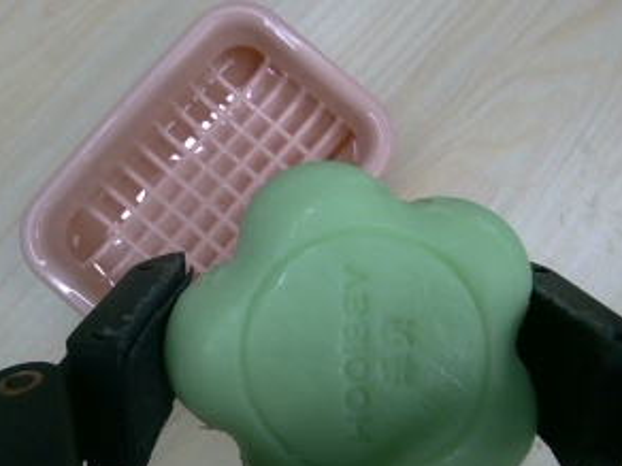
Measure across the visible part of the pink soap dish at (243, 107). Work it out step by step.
Real size ~ 12.3 cm
Opposite edges: (78, 308), (326, 59)
Size in the image = sqrt((326 - 78)**2 + (308 - 59)**2) = 351 px
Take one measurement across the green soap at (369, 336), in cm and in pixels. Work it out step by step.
Real size ~ 5.8 cm
Opposite edges: (167, 336), (514, 336)
Size in the image = 514 - 167 = 347 px
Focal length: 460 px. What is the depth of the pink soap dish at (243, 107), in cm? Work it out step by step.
Depth = focal length * real size / size in the image = 460 * 12.3 / 351 = 16.1 cm
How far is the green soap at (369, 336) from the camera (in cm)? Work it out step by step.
Depth = focal length * real size / size in the image = 460 * 5.8 / 347 = 7.7 cm
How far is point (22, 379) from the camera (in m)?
0.068
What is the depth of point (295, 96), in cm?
17.6
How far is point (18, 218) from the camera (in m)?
0.188
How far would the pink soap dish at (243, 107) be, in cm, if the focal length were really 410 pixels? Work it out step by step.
Depth = focal length * real size / size in the image = 410 * 12.3 / 351 = 14.4 cm
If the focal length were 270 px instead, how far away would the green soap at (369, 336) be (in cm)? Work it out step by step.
Depth = focal length * real size / size in the image = 270 * 5.8 / 347 = 4.5 cm
